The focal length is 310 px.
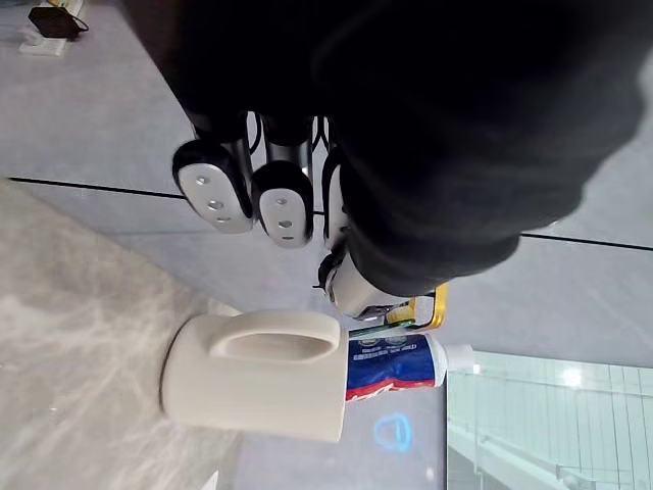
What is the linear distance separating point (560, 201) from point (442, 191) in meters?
0.025

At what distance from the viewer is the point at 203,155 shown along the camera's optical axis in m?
0.086

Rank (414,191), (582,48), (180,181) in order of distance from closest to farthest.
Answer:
(582,48), (414,191), (180,181)

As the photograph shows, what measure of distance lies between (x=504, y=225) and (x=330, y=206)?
0.048m

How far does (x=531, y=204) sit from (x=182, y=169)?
0.090 meters

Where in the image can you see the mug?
(256, 373)

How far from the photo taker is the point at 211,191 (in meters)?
0.094

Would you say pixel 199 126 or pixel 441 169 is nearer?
pixel 441 169

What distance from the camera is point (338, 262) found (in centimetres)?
11.5

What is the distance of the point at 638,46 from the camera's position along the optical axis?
4.1 centimetres

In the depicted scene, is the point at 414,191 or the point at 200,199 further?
the point at 200,199

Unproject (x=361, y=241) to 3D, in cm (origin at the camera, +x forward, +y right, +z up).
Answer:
(8.6, 0.8, 0.4)

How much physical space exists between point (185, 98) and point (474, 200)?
7.6 cm

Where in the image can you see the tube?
[393, 363]

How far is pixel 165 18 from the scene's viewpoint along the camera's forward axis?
6.1 centimetres

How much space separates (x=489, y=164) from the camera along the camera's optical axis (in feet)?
0.187

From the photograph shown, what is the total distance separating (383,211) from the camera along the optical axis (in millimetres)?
75

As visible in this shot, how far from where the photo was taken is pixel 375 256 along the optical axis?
0.087m

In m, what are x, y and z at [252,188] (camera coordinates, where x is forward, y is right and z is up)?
(0.094, -0.025, 0.020)
